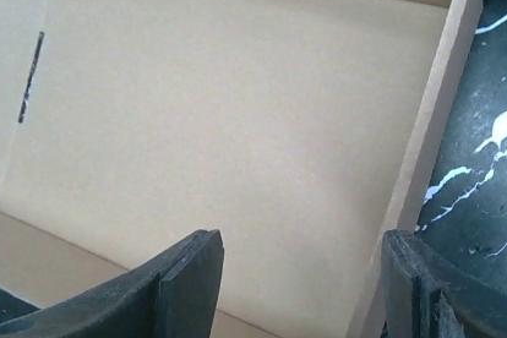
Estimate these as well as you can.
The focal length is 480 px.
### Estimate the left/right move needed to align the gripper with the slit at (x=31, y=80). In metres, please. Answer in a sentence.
The side-to-side move that centers the gripper on the slit at (x=31, y=80) is 0.176 m to the left.

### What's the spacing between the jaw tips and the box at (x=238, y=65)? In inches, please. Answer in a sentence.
Measured at the fingertips, my distance to the box at (x=238, y=65) is 5.5 in.

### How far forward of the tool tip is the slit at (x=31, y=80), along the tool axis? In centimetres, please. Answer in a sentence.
The approach-axis offset between the TCP and the slit at (x=31, y=80) is 16.7 cm.

